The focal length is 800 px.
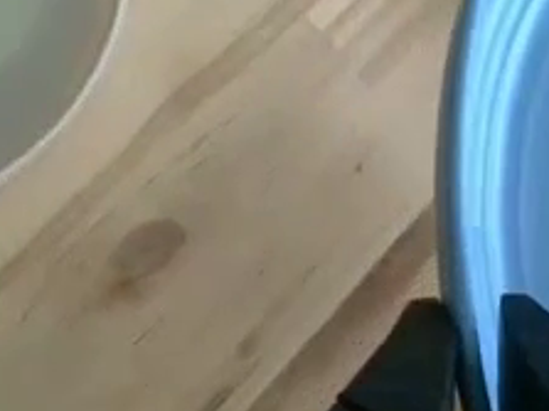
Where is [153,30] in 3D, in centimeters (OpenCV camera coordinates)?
(-4.2, -6.4, 30.0)

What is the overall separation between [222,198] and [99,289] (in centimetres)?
5.3

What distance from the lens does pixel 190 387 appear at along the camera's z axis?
28.9 centimetres

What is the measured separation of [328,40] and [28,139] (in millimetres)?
119

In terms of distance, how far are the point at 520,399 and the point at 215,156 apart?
9.00 inches

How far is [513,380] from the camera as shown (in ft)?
0.269

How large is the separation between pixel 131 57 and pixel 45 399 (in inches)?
4.77

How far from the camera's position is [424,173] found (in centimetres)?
32.1

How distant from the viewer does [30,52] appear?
0.284 metres

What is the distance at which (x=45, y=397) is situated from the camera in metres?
0.277

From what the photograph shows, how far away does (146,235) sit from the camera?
0.955ft

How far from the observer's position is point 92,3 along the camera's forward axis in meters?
0.284

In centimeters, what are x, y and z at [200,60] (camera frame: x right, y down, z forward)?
(-2.6, -5.4, 30.3)

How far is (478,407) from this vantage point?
0.090 meters

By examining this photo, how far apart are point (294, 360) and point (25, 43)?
145 mm

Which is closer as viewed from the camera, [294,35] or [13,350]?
[13,350]

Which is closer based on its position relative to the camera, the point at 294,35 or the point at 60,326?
the point at 60,326

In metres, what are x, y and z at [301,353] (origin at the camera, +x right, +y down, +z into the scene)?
(0.011, 0.055, 0.299)

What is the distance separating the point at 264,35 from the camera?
1.017 feet

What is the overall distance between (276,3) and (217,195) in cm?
7.9

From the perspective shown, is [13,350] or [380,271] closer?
[13,350]
